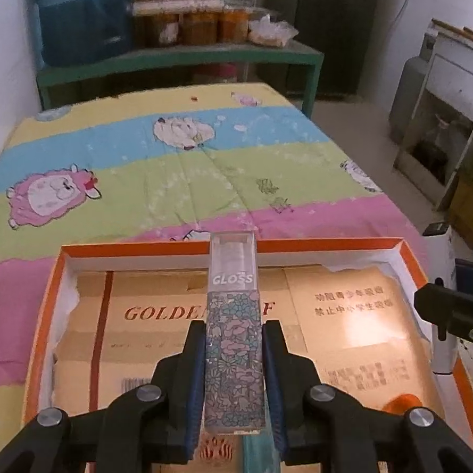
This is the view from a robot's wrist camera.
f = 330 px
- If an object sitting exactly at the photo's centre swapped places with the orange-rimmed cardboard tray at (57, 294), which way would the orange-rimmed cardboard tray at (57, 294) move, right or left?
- right
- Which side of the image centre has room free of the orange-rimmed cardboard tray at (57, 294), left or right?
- right
